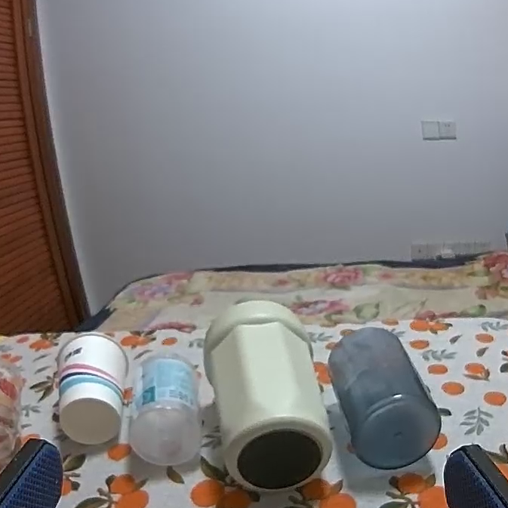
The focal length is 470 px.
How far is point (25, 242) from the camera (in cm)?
125.9
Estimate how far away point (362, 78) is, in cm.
197.2
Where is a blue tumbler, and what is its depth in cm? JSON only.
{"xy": [383, 399], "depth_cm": 29.0}
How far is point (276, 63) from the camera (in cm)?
200.2
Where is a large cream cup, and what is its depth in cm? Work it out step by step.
Pixel: (269, 395)
Edges: (215, 406), (317, 383)
Size in pixels = √((317 - 215)² + (406 - 383)²) = 105 px
Physical size ≈ 7.0 cm
Distance = focal length × physical size / size in pixels = 470 × 7.0 / 105 = 31.3 cm
